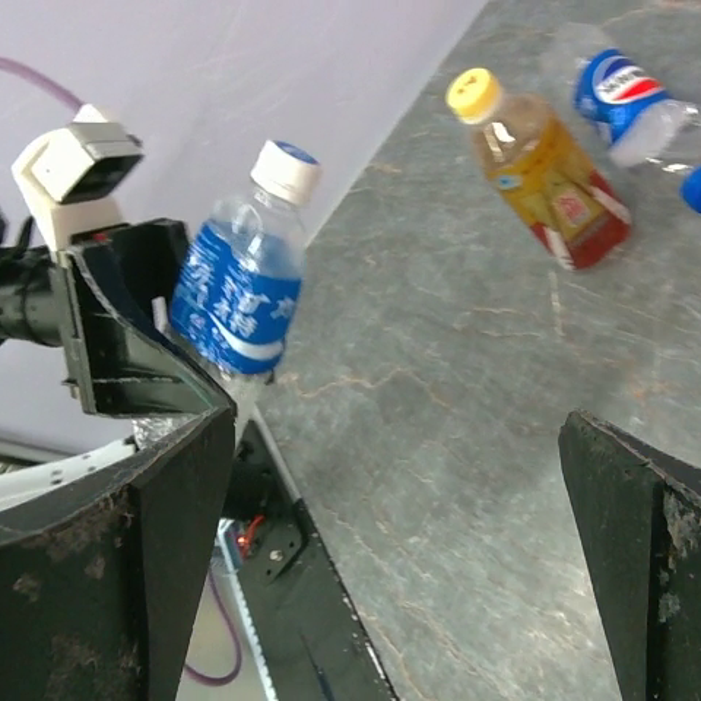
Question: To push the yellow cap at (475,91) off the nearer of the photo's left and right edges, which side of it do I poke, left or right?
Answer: Left.

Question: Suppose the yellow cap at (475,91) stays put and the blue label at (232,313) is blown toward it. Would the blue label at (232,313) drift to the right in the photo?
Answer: Yes.

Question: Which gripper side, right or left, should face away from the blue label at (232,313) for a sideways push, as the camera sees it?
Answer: Right.

